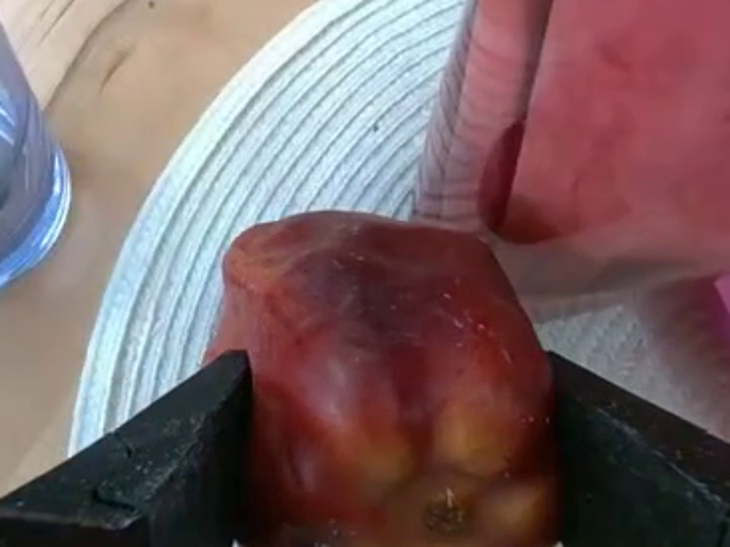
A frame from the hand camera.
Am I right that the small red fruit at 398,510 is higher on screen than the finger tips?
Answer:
No.
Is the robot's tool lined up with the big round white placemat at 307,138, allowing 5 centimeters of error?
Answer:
Yes.
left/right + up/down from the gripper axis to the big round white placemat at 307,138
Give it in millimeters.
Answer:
18 millimeters to the left; 26 millimeters up.
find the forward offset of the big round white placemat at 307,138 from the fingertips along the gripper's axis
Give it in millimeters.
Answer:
97 millimeters.
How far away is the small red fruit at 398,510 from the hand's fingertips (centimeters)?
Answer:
3.3 centimeters.
